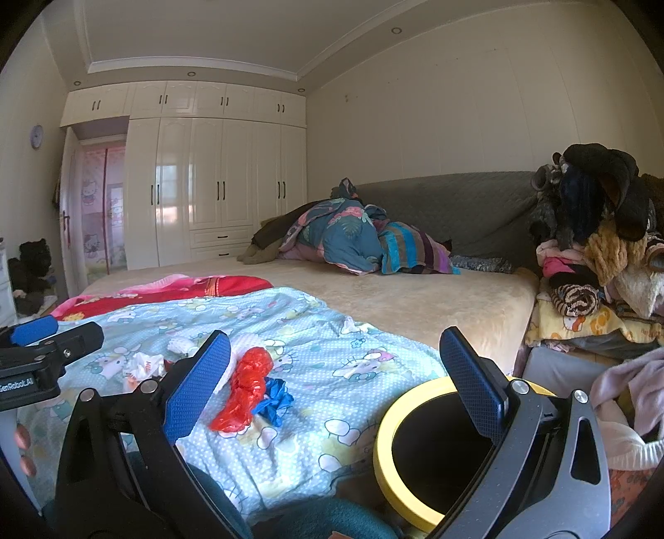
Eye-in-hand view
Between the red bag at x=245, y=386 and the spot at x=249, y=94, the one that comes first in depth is the red bag at x=245, y=386.
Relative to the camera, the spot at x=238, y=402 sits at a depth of twenty-seven centimetres.
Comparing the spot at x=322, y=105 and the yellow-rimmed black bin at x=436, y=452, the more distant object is the spot at x=322, y=105.
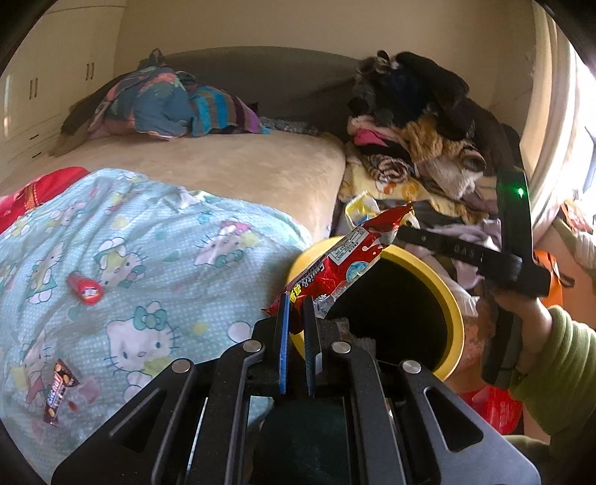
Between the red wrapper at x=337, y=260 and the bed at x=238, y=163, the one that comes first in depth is the red wrapper.
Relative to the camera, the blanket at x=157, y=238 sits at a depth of thirty-one centimetres.
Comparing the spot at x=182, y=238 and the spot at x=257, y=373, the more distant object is the spot at x=182, y=238.
